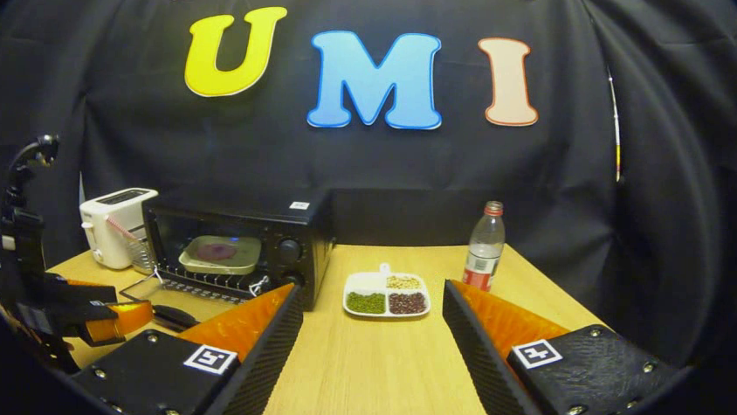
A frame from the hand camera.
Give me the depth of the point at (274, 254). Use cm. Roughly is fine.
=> 41 centimeters
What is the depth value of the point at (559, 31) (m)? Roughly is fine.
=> 0.54 meters
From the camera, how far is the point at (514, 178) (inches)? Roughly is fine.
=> 26 inches
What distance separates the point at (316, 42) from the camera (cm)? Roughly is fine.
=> 57 centimeters
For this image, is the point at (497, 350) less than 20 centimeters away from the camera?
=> Yep
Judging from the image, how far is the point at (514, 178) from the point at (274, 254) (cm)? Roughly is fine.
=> 61 centimeters
